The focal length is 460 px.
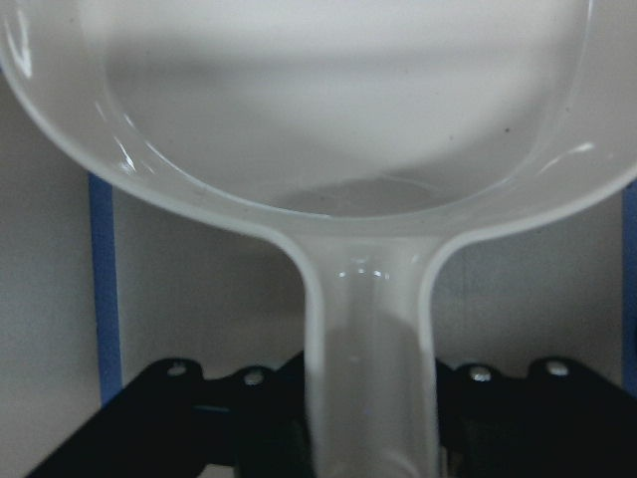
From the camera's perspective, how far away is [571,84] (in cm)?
17.8

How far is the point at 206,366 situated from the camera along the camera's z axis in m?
0.20

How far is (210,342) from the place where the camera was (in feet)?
0.67

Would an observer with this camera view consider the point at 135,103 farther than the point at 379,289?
Yes

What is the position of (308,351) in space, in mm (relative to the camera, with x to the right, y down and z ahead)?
(-4, 27, 112)

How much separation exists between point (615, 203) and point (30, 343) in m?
0.27

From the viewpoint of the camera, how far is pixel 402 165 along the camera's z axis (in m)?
0.18

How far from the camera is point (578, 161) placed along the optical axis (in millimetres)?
159

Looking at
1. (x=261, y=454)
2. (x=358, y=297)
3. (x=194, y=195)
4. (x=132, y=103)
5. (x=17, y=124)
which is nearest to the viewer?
(x=261, y=454)

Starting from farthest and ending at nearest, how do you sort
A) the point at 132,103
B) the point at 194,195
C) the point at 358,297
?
the point at 132,103 > the point at 194,195 > the point at 358,297

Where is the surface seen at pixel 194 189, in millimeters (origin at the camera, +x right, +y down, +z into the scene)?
(-47, -18, 169)

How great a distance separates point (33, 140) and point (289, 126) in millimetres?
117

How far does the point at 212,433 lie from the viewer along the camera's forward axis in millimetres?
100

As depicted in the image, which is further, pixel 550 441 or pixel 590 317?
pixel 590 317

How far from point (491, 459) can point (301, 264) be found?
0.06 meters

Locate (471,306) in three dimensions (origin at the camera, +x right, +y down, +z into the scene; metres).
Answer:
(0.067, 0.031, 0.208)

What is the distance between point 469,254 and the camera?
0.21 m

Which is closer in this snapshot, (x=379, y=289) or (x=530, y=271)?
(x=379, y=289)

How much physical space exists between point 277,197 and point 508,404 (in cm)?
11.3

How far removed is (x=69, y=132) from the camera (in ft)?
0.47

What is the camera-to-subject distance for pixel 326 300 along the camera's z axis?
0.12 m

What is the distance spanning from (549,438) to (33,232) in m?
0.21

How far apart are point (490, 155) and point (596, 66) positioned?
5.1 centimetres
